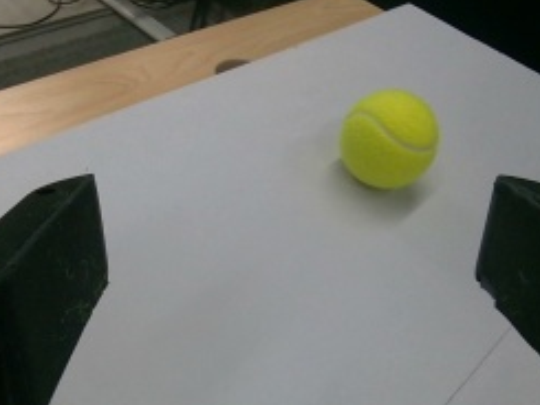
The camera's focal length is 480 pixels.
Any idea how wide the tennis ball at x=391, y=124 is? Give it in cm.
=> About 6.2 cm
